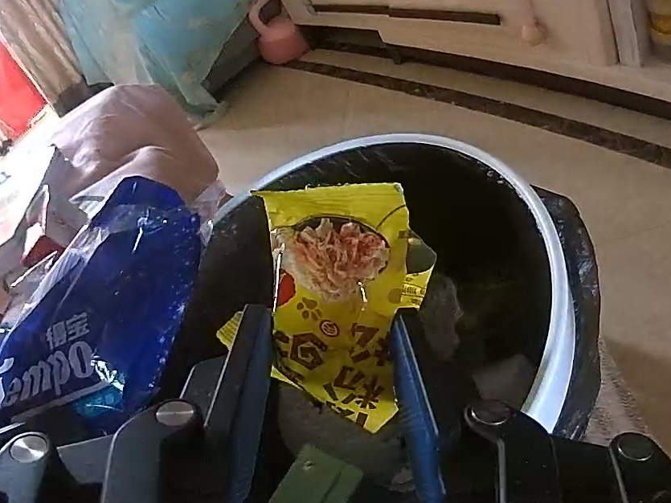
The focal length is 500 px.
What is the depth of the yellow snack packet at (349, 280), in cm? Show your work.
Real size ≈ 6.3 cm
Endpoints: (340, 185), (365, 428)
Size in pixels = √((365 − 340)² + (428 − 185)²) = 244 px
Depth = focal length × real size ÷ size in pixels = 500 × 6.3 ÷ 244 = 12.9 cm
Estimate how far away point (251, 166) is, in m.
1.313
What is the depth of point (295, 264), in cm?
12.5
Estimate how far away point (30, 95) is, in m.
3.056
